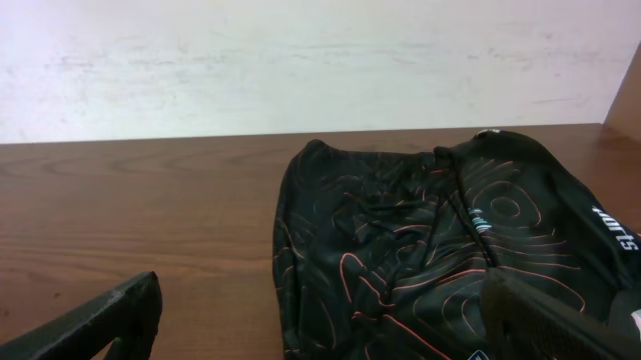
front-most of point 408,287, point 512,116: point 408,287
distance from camera to point 180,137 (inches): 24.2
point 391,228 observed depth (inches): 13.9
point 81,261 observed depth (inches): 13.4
point 578,219 camera distance (inches): 11.2
depth reading for point 381,257 (inches): 12.6
